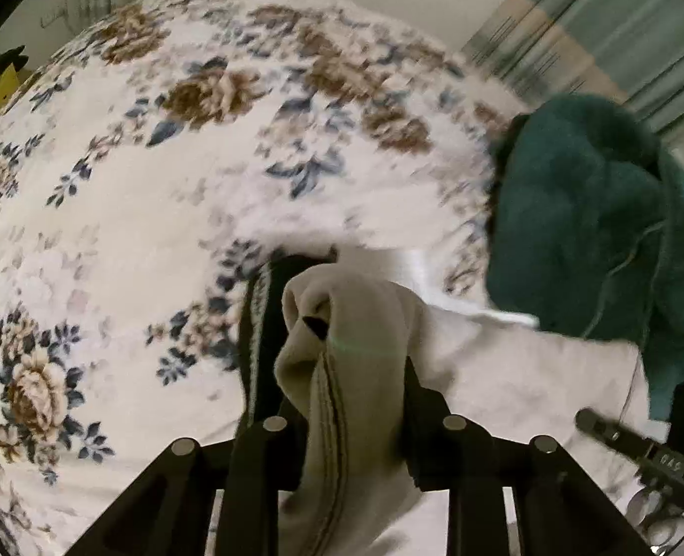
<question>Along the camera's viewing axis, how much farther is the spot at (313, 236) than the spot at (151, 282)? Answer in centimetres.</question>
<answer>7.9</answer>
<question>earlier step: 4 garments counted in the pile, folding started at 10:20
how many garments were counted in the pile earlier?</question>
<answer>4 garments were counted in the pile.</answer>
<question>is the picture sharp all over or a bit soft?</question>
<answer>it's a bit soft, with some blurring around the middle.</answer>
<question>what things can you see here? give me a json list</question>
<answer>["floral bedspread", "beige garment", "dark green garment", "black gripper jaws", "second black gripper at the right edge", "curtain"]</answer>
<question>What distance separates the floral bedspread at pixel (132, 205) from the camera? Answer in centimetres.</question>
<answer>29.5</answer>
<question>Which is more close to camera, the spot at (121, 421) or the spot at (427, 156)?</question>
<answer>spot at (121, 421)</answer>
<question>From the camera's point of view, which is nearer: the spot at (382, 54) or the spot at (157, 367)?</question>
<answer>spot at (157, 367)</answer>
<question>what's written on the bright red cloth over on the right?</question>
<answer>the cloth on the right is dark green, not red, and i can't see any writing on it.</answer>
